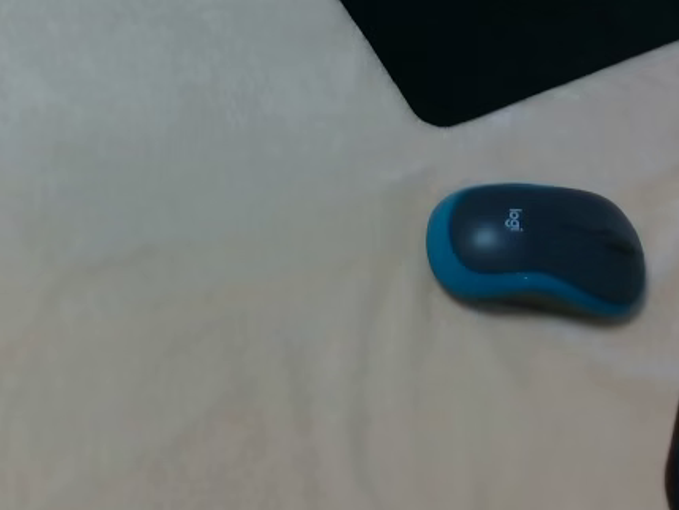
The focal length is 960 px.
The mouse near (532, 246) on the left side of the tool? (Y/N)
N
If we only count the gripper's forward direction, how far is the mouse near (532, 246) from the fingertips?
I'd say 268 millimetres.
